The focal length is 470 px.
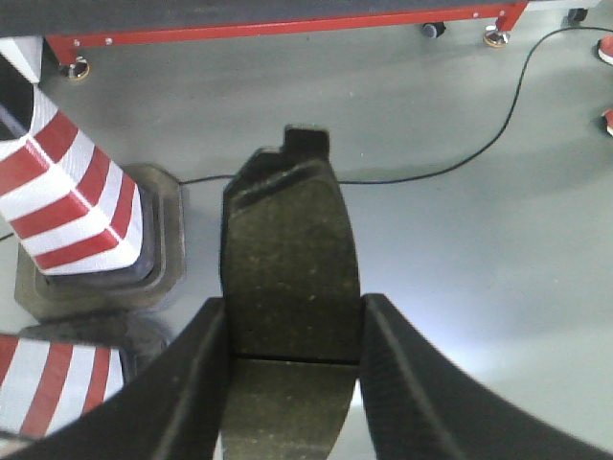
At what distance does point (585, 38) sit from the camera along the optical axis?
57.45 inches

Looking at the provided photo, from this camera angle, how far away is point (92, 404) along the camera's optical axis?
34.25 inches

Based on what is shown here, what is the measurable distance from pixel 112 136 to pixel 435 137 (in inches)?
34.19

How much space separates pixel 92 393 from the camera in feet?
2.82

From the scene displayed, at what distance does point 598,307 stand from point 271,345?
4.091ft

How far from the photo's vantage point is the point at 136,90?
1313 mm

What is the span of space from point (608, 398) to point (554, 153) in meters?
0.62

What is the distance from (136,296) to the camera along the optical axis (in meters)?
1.06

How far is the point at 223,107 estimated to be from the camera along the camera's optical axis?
1309 mm

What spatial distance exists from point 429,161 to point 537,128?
330 mm

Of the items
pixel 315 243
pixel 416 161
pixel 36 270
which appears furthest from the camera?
pixel 416 161

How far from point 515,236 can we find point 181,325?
0.84 meters

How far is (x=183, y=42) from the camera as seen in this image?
54.70 inches

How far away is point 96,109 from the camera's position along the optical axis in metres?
1.28

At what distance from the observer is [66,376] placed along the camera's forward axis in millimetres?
814

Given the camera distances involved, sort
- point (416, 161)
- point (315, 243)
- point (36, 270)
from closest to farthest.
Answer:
1. point (315, 243)
2. point (36, 270)
3. point (416, 161)

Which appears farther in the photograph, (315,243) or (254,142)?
(254,142)

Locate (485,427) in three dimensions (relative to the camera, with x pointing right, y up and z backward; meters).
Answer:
(0.030, -0.034, -0.075)

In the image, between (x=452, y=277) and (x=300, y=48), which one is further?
(x=300, y=48)

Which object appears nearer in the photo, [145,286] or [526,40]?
[145,286]

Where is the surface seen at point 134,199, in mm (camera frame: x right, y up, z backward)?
(-358, 21, -1058)

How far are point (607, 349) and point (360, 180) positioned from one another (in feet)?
2.26

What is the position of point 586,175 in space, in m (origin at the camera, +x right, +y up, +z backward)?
(0.780, 0.089, -1.273)
